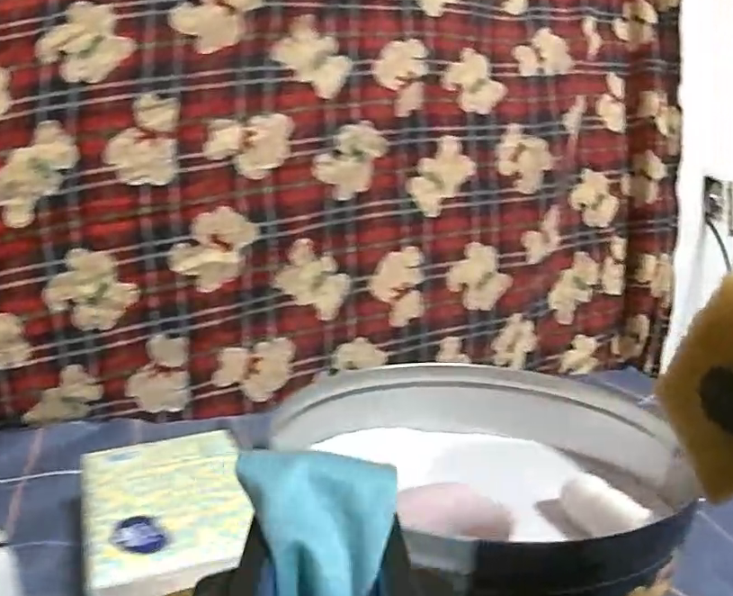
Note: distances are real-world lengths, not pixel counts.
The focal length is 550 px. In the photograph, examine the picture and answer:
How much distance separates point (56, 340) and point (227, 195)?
0.625ft

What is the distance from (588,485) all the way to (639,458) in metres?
0.08

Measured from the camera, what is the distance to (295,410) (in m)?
0.36

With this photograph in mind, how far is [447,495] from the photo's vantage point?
0.921 feet

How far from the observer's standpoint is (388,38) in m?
0.50

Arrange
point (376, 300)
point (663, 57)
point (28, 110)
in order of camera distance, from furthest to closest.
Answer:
point (663, 57)
point (376, 300)
point (28, 110)

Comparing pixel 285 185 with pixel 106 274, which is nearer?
pixel 106 274

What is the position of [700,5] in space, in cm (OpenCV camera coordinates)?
(57.3, -52.7, 72.3)

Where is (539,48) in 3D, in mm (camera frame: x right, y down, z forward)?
(201, -296, 573)

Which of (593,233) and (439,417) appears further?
(593,233)

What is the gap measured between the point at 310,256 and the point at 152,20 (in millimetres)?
258

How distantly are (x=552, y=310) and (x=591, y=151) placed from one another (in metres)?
0.21

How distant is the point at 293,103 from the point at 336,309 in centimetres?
19.9

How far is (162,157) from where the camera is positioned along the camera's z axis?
0.42 metres

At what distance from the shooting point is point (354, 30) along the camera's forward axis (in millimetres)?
481

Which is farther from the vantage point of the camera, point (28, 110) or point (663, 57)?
point (663, 57)

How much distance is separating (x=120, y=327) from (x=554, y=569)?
1.265 ft

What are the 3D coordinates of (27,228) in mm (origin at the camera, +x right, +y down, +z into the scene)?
(-267, -66, 379)

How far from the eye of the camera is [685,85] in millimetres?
723

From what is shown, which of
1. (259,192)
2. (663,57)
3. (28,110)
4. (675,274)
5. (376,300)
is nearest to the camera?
(28,110)

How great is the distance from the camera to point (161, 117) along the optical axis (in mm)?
413

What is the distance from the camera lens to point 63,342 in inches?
16.25

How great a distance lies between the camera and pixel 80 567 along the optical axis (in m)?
0.25
